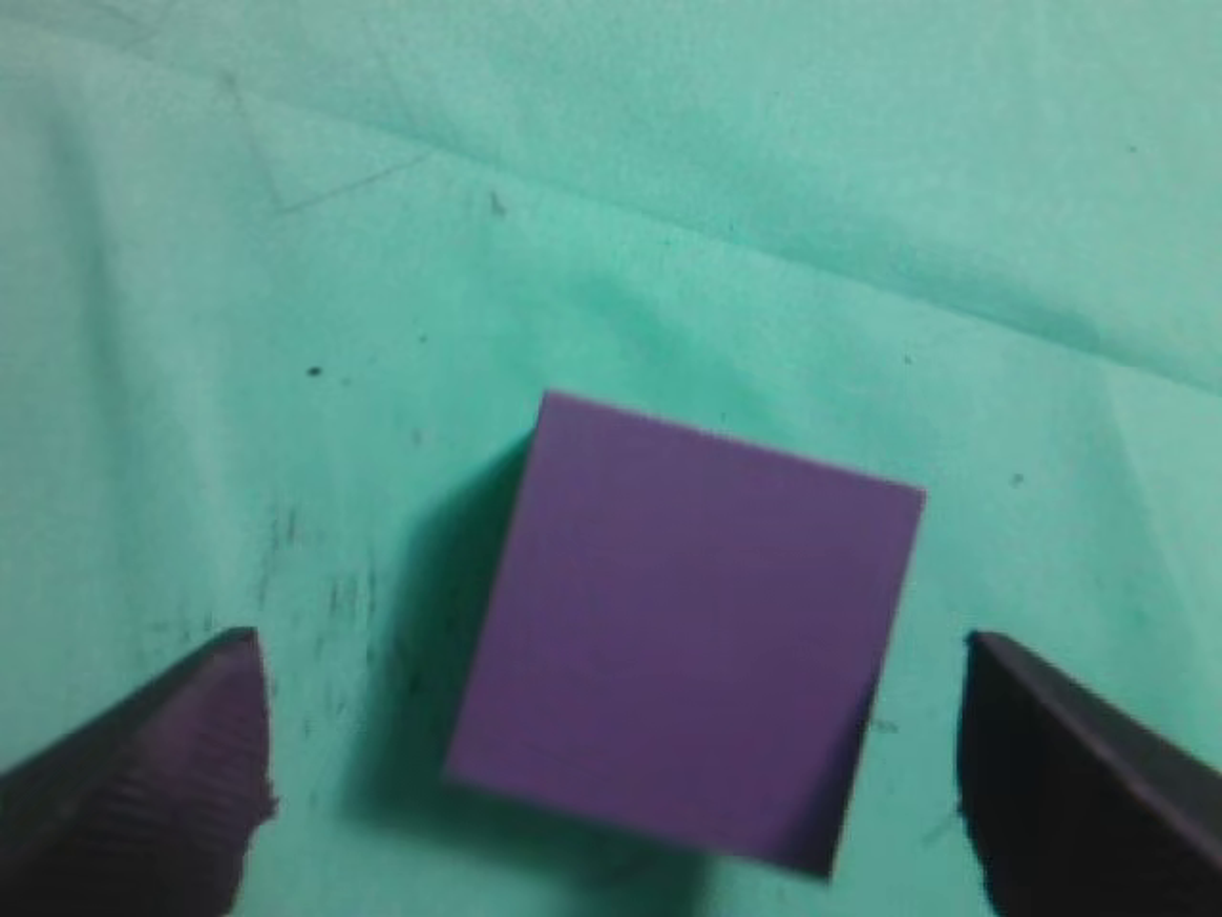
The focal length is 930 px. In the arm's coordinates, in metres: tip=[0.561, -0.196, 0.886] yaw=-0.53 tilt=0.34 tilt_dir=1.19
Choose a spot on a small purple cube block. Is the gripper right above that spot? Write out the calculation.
Small purple cube block: at (686, 652)
Where the gripper would land: (609, 590)
Offset right in the picture: about 0.011 m
Offset up in the picture: about -0.009 m
Picture right, in the arm's axes = (cos(yaw), sin(yaw)) = (cos(-0.53), sin(-0.53)) = (0.863, -0.506)
Picture up, in the arm's axes = (-sin(yaw), cos(yaw)) = (0.506, 0.863)
Move = offset right * picture right + offset up * picture up = 0.011 * (0.863, -0.506) + (-0.009) * (0.506, 0.863) = (0.005, -0.013) m
New position = tip + move = (0.561, -0.196) + (0.005, -0.013) = (0.566, -0.209) m
Distance to move = sqrt(0.005^2 + (-0.013)^2) = 0.014 m
Lined up (within 0.02 m)? 0.014 < 0.02, so yes
